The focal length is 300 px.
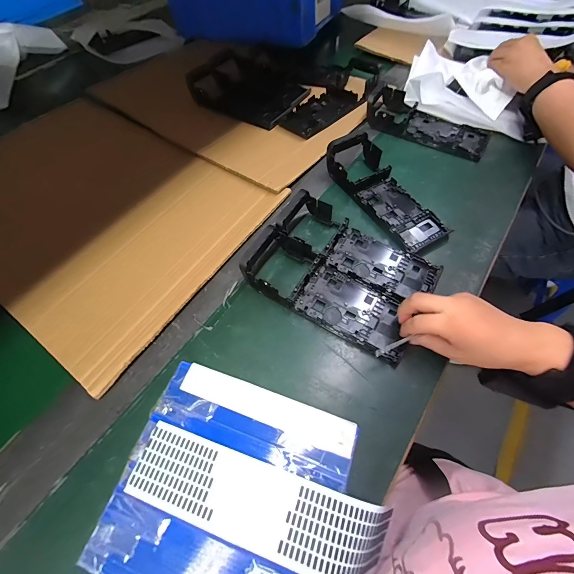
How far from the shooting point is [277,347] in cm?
35.4

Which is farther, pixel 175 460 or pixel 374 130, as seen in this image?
pixel 374 130

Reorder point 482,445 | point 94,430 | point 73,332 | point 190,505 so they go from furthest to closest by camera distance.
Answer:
point 482,445
point 73,332
point 94,430
point 190,505

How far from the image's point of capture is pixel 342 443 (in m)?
0.294

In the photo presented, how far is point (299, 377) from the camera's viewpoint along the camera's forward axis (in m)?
0.334

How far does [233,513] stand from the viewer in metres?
0.269

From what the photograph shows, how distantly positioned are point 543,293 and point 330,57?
46.25 inches

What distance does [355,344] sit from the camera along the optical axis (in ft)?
1.150

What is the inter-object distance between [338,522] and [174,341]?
25.1 cm

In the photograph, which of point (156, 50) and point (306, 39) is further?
point (156, 50)

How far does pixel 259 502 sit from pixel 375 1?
1128 mm

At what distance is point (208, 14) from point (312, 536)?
3.447 ft

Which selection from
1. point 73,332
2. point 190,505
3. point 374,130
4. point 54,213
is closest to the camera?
point 190,505

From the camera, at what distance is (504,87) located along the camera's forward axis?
55.2 centimetres

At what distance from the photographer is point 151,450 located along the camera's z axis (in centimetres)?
29.5

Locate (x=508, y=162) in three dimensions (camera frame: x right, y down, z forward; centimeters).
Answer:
(38.4, -21.6, 51.5)

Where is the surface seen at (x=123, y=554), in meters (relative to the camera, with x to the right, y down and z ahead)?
(-0.144, 0.235, 0.261)

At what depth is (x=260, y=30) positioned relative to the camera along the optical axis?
2.394ft

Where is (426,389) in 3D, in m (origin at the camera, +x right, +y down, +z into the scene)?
(0.151, 0.111, 0.322)

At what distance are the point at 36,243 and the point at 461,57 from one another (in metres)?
0.945

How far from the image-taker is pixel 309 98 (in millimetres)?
596

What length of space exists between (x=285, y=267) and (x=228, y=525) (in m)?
0.285

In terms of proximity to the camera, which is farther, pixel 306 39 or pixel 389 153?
pixel 306 39
